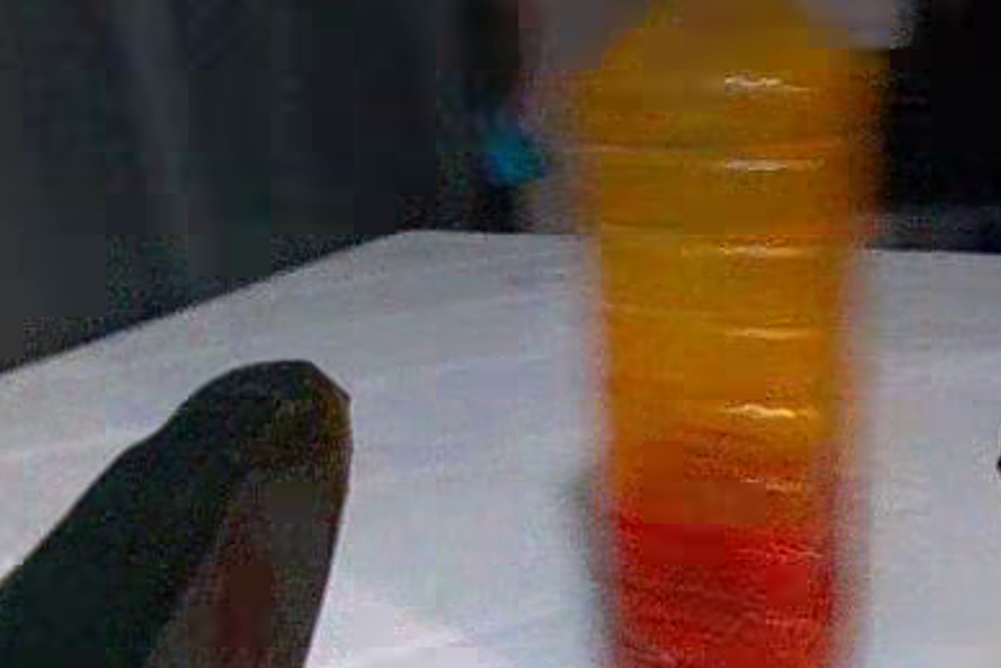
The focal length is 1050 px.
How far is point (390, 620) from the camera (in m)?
0.312
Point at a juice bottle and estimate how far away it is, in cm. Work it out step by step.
Position in the image: (721, 295)
Edge pixels: (599, 288), (849, 303)
Apparent span = sqrt((849 - 599)^2 + (303 - 288)^2) = 250 px
True span: about 5.1 cm
Distance = focal length * true span / apparent span = 1050 * 5.1 / 250 = 21.4 cm
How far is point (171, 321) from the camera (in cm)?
63.6
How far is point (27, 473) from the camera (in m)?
0.434
